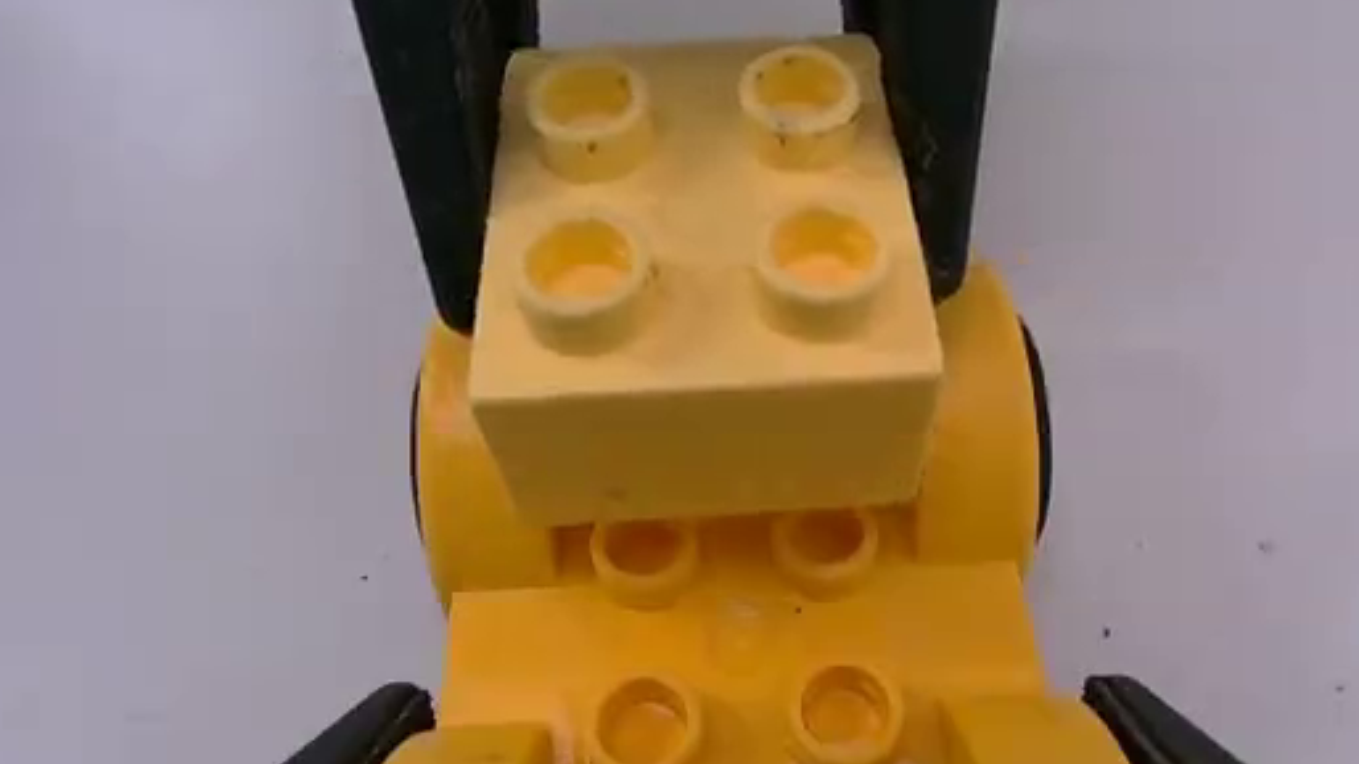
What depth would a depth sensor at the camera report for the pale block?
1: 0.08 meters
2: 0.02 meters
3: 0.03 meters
1
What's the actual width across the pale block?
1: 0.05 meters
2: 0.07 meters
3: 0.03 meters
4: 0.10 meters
3
